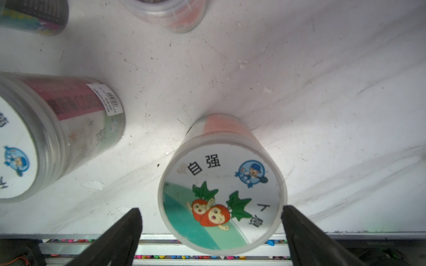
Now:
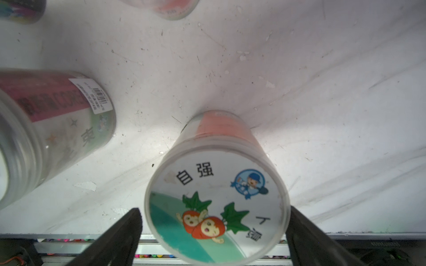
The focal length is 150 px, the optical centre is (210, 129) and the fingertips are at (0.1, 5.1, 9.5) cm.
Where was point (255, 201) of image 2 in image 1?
[256, 189]
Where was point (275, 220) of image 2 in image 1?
[274, 207]
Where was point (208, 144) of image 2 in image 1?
[215, 138]
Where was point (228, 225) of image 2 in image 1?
[233, 213]
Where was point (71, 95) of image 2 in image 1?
[89, 98]
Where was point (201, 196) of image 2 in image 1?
[209, 185]
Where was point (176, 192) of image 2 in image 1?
[187, 182]
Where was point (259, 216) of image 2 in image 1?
[260, 203]
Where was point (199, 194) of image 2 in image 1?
[207, 183]
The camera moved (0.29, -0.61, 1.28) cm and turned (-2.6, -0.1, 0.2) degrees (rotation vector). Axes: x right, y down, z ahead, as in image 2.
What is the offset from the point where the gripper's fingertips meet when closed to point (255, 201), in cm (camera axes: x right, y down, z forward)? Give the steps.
Same point in image 1: (256, 189)
Lens distortion: small
With the camera's turn undone = (256, 189) rotated by (2.6, 0.1, -0.2) degrees = (256, 181)
Parallax in y = 181 - 201 = -20 px
Pixels from centre = 181 - 129 = 52 px
Depth = (focal length * move down - pixels from centre * move ahead) / parallax = (150 * (-0.61) - 52 * 1.28) / (-20) = (-91.5 - 66.56) / (-20) = -158.06 / (-20) = 7.9 cm
Right of the camera ~ 2.4 cm
Down from the camera ~ 3.5 cm
From the fingertips = (right, down, depth) - fingertips = (2.4, 3.5, 7.9) - (0.1, 5.1, 9.5) = (2.3, -1.6, -1.6) cm
Between the fingers? no
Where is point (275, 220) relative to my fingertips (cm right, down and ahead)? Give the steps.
Same point in image 1: (274, 207)
Lens distortion: small
With the camera's turn undone = (274, 207) rotated by (2.6, 0.1, -0.2) degrees = (273, 198)
Parallax in y = 198 - 220 = -22 px
Pixels from centre = 198 - 129 = 69 px
Depth = (focal length * move down - pixels from centre * move ahead) / parallax = (150 * (-0.61) - 69 * 1.28) / (-22) = (-91.5 - 88.32) / (-22) = -179.82 / (-22) = 8.2 cm
Right of the camera ~ 3.6 cm
Down from the camera ~ 4.6 cm
From the fingertips = (right, down, depth) - fingertips = (3.6, 4.6, 8.2) - (0.1, 5.1, 9.5) = (3.5, -0.5, -1.3) cm
Between the fingers? maybe
